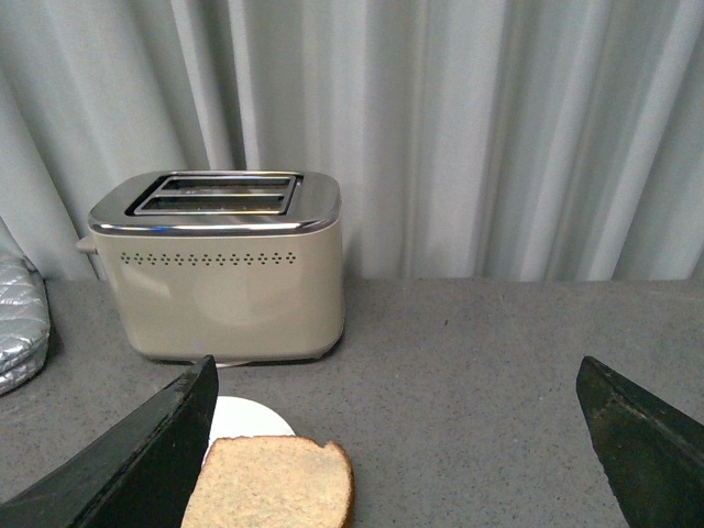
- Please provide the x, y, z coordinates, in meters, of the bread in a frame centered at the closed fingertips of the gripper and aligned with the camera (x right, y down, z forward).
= (-0.084, 0.152, 0.258)
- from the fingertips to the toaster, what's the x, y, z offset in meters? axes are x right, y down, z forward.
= (-0.133, -0.032, 0.320)
